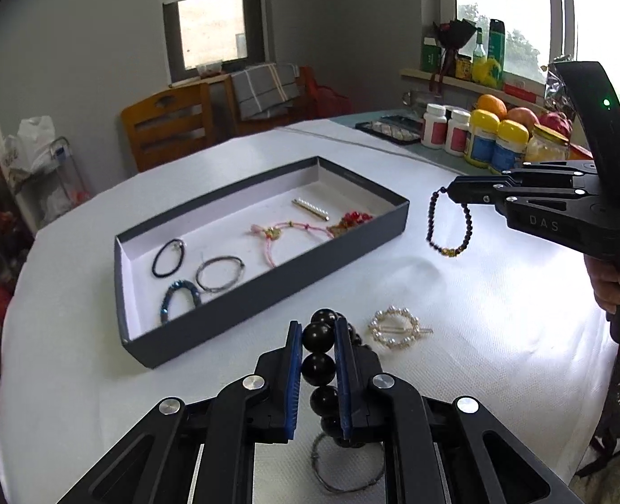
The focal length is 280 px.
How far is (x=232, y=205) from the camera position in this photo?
1.123ft

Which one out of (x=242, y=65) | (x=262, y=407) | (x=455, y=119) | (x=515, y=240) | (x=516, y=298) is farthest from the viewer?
(x=242, y=65)

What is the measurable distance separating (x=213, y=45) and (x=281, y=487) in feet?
5.113

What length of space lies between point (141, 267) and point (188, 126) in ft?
3.320

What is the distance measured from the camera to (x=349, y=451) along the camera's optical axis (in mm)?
138

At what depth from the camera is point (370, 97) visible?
1.107 meters

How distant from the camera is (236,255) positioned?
0.283m

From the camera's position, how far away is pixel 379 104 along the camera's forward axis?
1098 millimetres

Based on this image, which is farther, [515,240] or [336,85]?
[336,85]

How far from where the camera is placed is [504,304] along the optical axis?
210 millimetres

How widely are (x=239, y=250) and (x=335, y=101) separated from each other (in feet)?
3.614

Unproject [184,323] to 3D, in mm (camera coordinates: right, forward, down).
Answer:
(-92, 183, 52)

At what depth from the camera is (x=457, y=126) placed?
0.447m

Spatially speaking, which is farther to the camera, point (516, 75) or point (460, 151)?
point (516, 75)

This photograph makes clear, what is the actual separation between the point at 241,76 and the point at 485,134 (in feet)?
3.370

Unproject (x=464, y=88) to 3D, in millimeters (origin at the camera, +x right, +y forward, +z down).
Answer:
(540, 741, -589)

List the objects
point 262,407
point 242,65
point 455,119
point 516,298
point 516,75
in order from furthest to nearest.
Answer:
point 242,65
point 516,75
point 455,119
point 516,298
point 262,407

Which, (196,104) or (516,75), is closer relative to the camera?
(516,75)

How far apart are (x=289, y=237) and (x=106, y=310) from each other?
0.223m

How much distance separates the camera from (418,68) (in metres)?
0.873

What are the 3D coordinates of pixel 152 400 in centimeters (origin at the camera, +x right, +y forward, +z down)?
(-12.3, 16.5, 11.3)

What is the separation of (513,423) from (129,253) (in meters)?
0.415

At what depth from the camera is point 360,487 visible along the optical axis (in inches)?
4.64
